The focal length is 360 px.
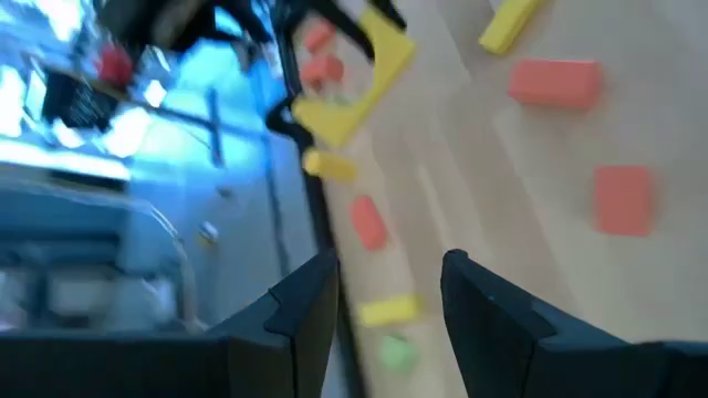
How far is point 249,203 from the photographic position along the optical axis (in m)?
2.358

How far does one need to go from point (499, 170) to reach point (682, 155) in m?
0.126

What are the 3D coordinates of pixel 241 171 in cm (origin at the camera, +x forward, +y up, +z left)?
(249.7, 21.7, 80.4)

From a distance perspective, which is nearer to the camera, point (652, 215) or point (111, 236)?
point (652, 215)

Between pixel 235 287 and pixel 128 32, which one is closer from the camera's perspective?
pixel 128 32

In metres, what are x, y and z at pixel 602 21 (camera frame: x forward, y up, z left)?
(0.284, 0.146, -0.197)

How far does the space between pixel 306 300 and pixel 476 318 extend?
0.037m

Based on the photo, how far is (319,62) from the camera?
0.510 metres

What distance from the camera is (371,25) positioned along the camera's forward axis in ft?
0.528

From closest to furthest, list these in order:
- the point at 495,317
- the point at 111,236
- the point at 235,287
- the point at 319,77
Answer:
the point at 495,317, the point at 319,77, the point at 235,287, the point at 111,236

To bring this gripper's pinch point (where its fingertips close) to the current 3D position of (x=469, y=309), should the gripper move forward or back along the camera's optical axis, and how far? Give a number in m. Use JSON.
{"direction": "back", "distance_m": 0.028}

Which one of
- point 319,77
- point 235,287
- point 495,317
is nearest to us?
point 495,317

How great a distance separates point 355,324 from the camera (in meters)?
0.430

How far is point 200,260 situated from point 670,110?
2954 mm

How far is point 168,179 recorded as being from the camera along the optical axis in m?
3.571

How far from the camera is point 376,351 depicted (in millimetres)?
403

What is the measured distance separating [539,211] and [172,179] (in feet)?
12.336

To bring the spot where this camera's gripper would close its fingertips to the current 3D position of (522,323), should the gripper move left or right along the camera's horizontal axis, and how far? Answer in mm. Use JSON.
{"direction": "right", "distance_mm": 19}

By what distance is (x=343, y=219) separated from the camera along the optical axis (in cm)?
47.2

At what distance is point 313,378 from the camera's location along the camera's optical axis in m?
0.073

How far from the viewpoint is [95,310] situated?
371.2 centimetres

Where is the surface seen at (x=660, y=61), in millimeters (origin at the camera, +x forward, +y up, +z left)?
(254, 102, -218)

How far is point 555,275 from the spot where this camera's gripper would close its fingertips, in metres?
0.233

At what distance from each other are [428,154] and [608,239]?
0.185 m

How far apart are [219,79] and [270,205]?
1504 mm

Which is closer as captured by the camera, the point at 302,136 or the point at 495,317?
the point at 495,317

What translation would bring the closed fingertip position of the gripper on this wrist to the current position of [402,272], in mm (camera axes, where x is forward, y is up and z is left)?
(285, -57, -39)
